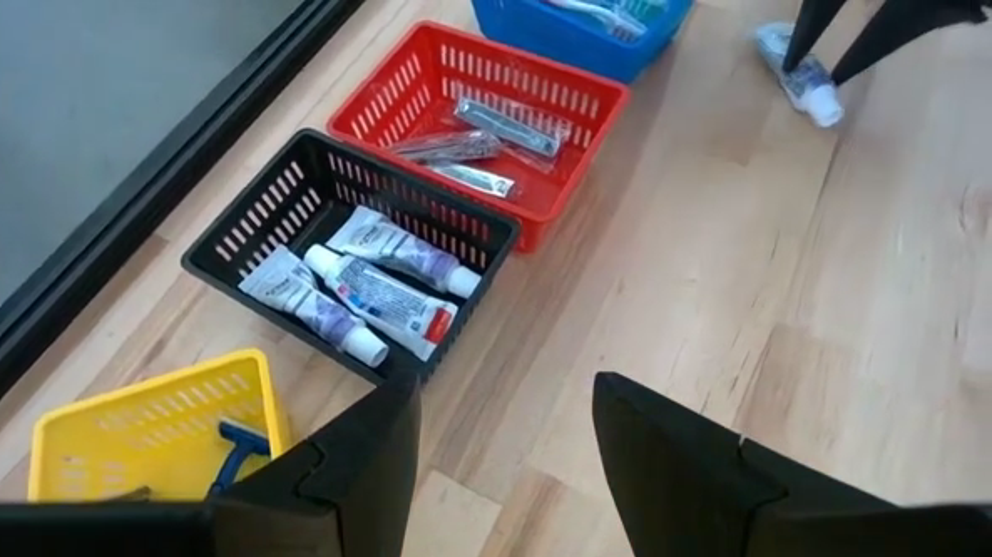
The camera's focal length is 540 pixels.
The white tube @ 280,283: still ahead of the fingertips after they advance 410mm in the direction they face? nope
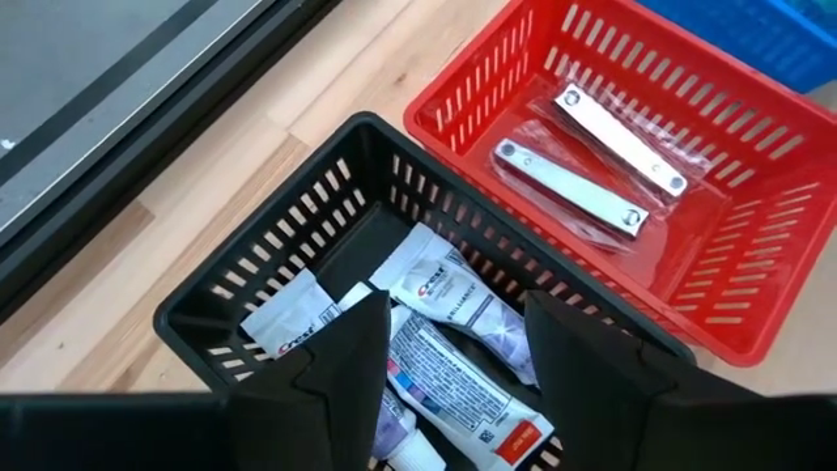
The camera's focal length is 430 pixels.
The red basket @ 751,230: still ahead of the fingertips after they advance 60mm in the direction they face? yep
